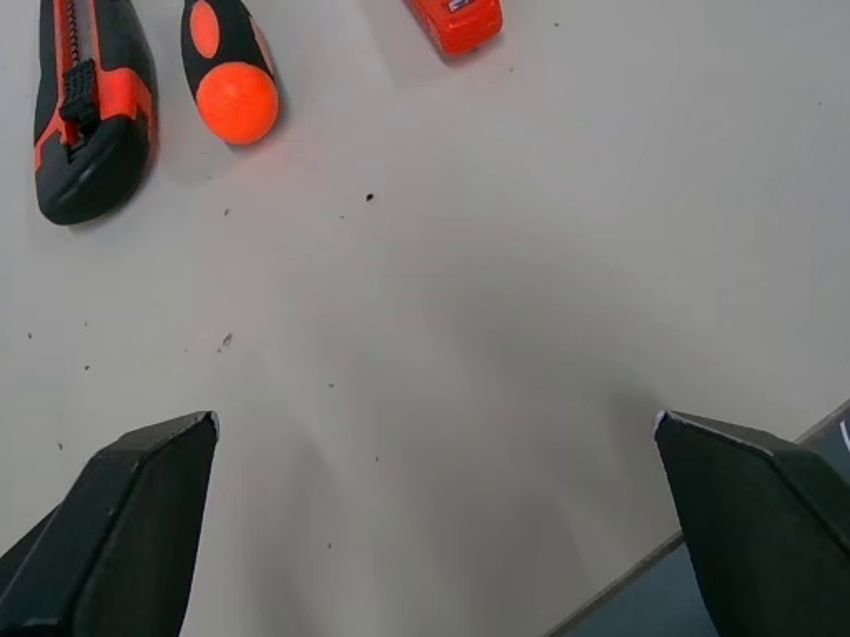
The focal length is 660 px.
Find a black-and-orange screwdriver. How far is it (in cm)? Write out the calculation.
Position in the image: (230, 74)
Edges: (189, 79), (270, 59)
Size in the image = √((270 - 189)² + (79 - 59)²) = 83 px
Physical size ≈ 2.2 cm
Depth = focal length · physical size / size in the image = 660 · 2.2 / 83 = 17.5 cm
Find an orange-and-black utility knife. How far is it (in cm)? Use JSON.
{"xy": [93, 120], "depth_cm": 18.7}
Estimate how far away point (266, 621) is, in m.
0.121
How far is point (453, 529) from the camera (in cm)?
11.8
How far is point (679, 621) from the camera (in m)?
0.108
